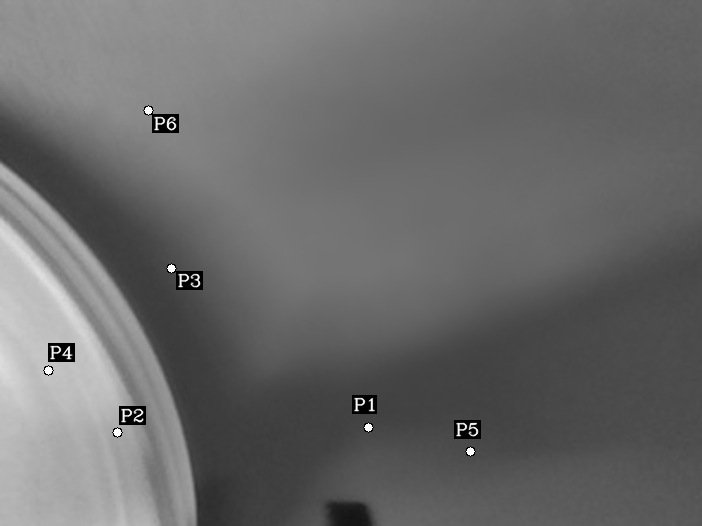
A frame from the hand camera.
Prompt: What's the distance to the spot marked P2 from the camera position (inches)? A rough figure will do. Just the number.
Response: 8

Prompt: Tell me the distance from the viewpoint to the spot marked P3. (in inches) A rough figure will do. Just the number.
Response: 8

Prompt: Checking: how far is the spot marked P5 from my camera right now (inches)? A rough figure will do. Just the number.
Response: 8

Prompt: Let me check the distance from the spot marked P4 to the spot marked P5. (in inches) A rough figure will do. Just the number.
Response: 4

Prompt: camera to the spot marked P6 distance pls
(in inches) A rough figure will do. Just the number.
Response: 8

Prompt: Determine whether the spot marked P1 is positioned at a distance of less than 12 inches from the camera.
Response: yes

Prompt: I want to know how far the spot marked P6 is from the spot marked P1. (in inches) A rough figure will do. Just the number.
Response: 3

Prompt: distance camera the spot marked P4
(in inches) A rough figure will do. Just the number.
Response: 8

